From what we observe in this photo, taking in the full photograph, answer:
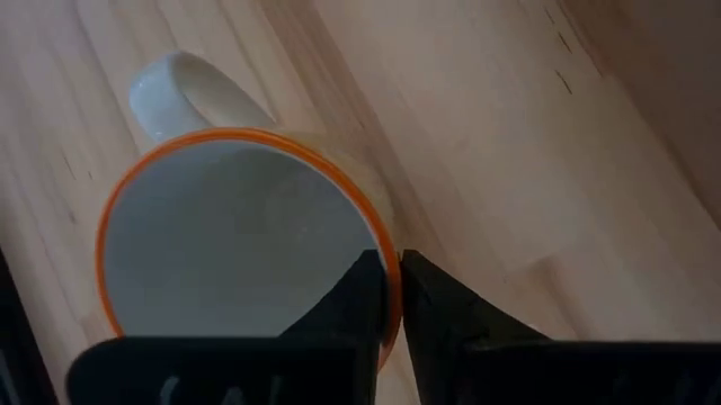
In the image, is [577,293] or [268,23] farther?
[268,23]

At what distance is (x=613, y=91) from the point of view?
0.180 m

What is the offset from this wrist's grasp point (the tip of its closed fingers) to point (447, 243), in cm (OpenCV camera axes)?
(3.5, 0.1, 8.4)

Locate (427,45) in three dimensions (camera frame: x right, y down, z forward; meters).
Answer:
(0.036, -0.089, 0.201)

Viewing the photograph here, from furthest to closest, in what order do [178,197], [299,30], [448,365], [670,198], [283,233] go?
[299,30], [670,198], [283,233], [178,197], [448,365]

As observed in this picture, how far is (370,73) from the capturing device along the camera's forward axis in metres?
0.208

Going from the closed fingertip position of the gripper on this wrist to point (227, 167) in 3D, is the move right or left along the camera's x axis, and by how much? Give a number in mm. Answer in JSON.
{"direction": "left", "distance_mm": 58}

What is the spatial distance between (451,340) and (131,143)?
0.831 feet

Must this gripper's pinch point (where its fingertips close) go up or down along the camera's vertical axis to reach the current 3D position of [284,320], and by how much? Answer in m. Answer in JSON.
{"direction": "down", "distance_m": 0.024}

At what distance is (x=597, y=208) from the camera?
17.9 cm

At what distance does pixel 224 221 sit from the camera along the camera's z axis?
0.138 metres

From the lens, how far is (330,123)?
21.1cm

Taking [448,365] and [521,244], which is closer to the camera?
[448,365]

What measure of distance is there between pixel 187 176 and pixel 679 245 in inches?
8.51

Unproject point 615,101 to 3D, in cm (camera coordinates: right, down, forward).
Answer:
(12.6, -5.2, 18.0)

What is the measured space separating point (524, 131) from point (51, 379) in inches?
13.36

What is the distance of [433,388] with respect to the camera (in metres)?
0.077

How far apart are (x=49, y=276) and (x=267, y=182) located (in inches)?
8.53

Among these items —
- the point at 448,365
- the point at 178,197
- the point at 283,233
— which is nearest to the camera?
the point at 448,365

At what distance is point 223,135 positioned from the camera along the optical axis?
0.307 feet

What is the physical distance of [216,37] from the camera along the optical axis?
0.231 m

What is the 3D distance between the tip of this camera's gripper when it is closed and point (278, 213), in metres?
0.062

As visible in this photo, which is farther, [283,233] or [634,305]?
[634,305]

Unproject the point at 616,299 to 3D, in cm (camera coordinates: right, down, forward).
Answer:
(12.3, 4.6, 17.6)

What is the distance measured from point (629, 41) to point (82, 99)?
0.336m

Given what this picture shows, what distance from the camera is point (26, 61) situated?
0.264 meters

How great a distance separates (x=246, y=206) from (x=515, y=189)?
13.3 centimetres
